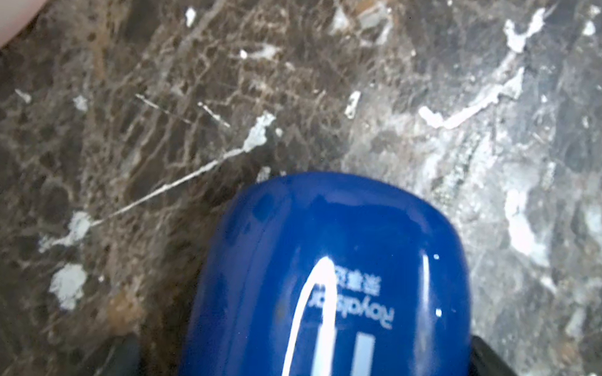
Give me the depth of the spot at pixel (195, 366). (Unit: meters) 0.084
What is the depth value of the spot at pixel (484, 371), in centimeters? 8.7
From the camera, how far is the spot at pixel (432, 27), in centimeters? 11.2
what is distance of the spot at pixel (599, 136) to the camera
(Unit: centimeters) 11.8
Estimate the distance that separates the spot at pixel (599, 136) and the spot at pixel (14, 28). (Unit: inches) 6.1
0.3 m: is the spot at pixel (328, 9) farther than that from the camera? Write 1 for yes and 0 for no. 0
